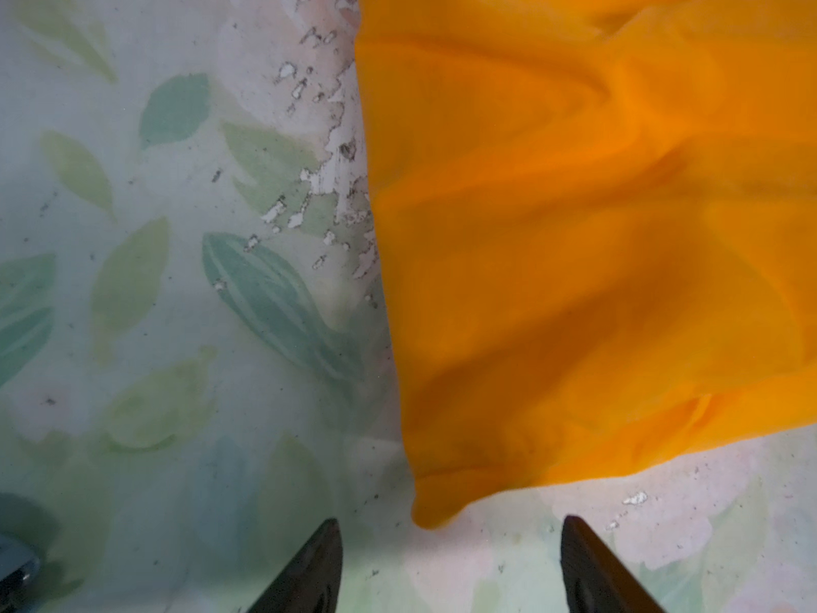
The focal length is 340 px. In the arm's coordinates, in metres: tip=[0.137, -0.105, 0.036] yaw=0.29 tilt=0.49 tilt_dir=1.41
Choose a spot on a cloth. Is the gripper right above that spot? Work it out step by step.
Cloth: at (658, 184)
Spot straight below the gripper: (427, 479)
Gap right in the picture: about 0.055 m
Gap up in the picture: about 0.088 m
Picture right, in the arm's axes = (cos(yaw), sin(yaw)) = (cos(0.29), sin(0.29)) = (0.958, 0.286)
Picture up, in the arm's axes = (-sin(yaw), cos(yaw)) = (-0.286, 0.958)
Move = gap right * picture right + gap up * picture up = 0.055 * (0.958, 0.286) + 0.088 * (-0.286, 0.958) = (0.028, 0.100) m
Target = tip + move = (0.137, -0.105) + (0.028, 0.100) = (0.165, -0.005) m
Distance to move = sqrt(0.028^2 + 0.100^2) = 0.104 m
Lined up (within 0.02 m)? 0.104 >= 0.02, so no
